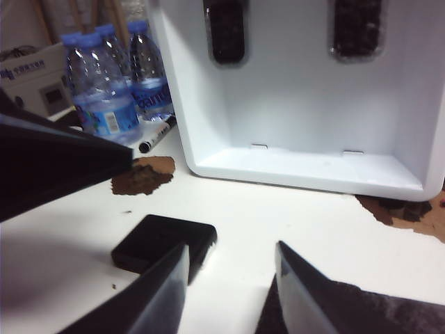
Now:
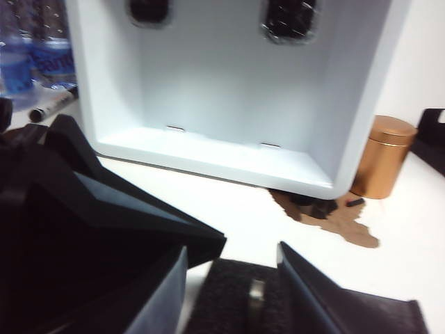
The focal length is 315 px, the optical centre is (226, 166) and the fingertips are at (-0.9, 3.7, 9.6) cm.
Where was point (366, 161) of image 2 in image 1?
out of view
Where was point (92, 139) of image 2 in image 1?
[191, 163]
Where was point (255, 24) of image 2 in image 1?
[323, 49]
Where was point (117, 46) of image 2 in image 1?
[205, 87]
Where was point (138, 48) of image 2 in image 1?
[222, 85]
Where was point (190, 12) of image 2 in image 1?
[264, 47]
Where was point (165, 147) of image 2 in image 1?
[252, 164]
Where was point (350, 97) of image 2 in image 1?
[430, 100]
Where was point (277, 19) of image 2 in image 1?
[343, 43]
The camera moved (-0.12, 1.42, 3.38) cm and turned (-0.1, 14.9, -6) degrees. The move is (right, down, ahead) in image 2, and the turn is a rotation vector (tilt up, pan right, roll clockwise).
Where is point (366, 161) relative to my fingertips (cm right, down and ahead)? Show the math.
In image 1: out of view, so can't triangulate
Depth by eye ≈ 28.0 cm
Right of the camera ≈ 12.3 cm
Down from the camera ≈ -0.4 cm
From the fingertips = (right, down, depth) − fingertips = (12.3, -0.4, 28.0) − (-0.9, 3.7, 9.6) = (13.2, -4.1, 18.4) cm
Between the fingers? no
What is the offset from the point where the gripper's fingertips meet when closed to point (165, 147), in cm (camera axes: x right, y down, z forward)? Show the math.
In image 1: (252, 164)
Lens distortion: small
Without the rotation = (252, 164) rotated by (0.1, -14.9, 6) degrees = (170, 162)
Shift in y = 162 − 147 = 15 px
Pixels from centre = 162 − 166 = -4 px
Depth = (focal length × move down − pixels from centre × move ahead) ÷ shift = (315 × 1.42 − (-4) × 3.38) ÷ 15 = (447.3 − (-13.52)) ÷ 15 = 460.82 ÷ 15 = 30.7 cm
Right of the camera = (x − centre x) × depth ÷ focal length = (165 − 226) × 30.7 ÷ 315 = -5.9 cm
Down from the camera = (y − centre y) × depth ÷ focal length = (147 − 166) × 30.7 ÷ 315 = -1.9 cm
From the fingertips = (right, down, depth) − fingertips = (-5.9, -1.9, 30.7) − (-0.9, 3.7, 9.6) = (-5.0, -5.6, 21.1) cm
Between the fingers? no
